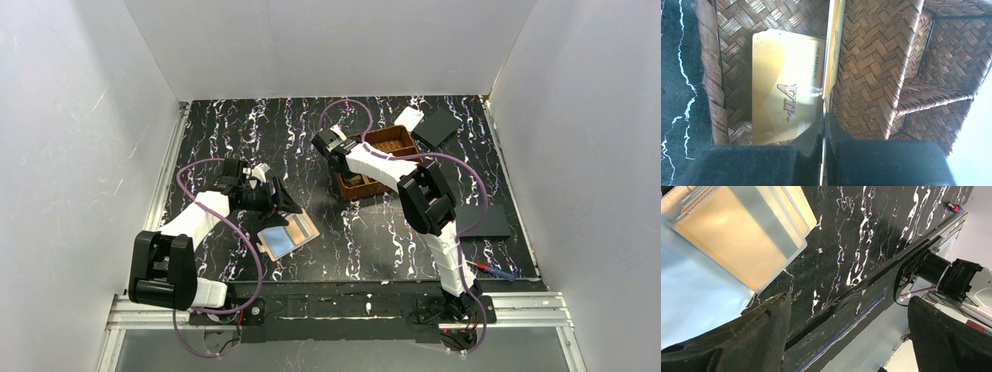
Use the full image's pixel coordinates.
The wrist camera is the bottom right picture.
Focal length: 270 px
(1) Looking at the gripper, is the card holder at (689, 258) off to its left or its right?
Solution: left
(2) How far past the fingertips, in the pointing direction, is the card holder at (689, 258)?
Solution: 1.9 cm from the fingertips.
